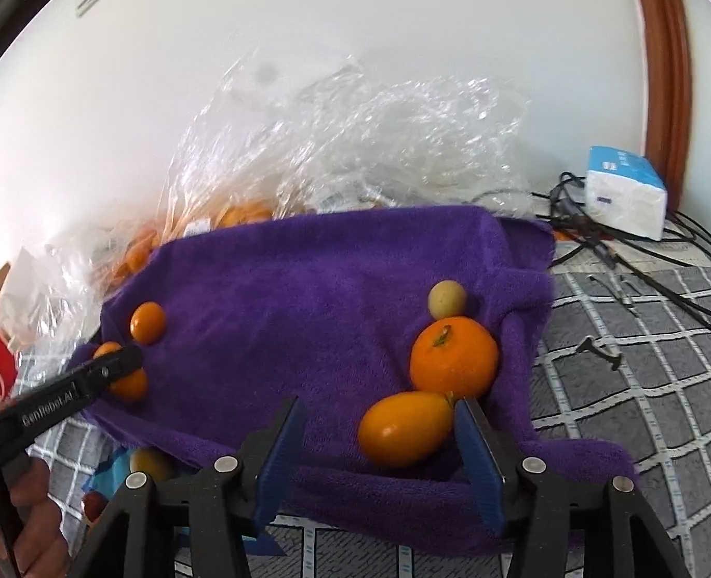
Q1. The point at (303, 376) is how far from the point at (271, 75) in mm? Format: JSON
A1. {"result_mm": 357}

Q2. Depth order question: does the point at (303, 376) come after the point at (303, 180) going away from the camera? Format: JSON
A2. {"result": false}

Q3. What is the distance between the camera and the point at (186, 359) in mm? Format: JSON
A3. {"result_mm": 211}

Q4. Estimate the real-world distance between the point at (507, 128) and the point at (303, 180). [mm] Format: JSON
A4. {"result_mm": 221}

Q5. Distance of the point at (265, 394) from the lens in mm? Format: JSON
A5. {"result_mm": 175}

